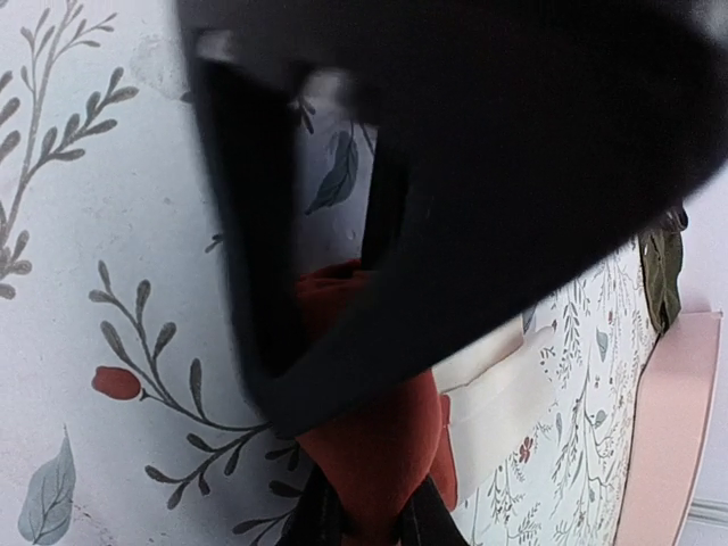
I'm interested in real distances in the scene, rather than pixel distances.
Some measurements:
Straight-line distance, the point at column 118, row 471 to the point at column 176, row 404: 0.022 m.
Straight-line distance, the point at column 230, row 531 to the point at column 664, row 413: 0.388 m.
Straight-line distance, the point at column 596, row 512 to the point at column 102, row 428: 0.379 m.
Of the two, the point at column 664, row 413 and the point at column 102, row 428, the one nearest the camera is the point at column 102, row 428.
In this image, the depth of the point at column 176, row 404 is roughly 0.075 m.
